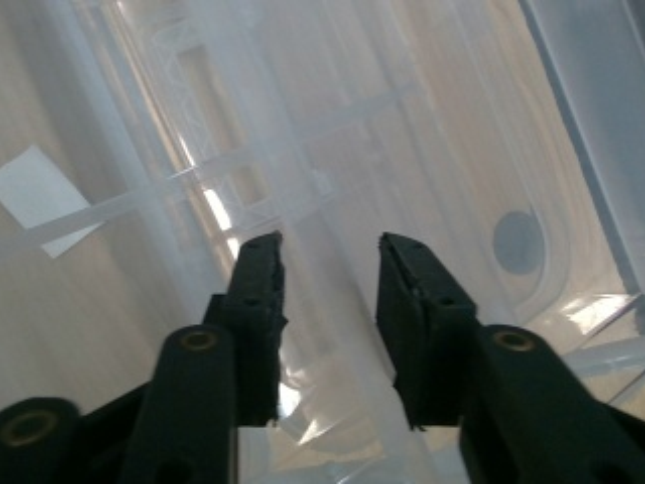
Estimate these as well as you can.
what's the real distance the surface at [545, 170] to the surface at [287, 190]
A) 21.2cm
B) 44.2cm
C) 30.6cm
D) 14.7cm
A
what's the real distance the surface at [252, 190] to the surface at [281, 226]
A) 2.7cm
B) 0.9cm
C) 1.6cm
A
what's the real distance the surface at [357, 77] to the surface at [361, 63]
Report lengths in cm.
1.1cm.
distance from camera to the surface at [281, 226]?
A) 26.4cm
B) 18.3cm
A
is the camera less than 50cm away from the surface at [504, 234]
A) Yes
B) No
A
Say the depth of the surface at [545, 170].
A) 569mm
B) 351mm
B
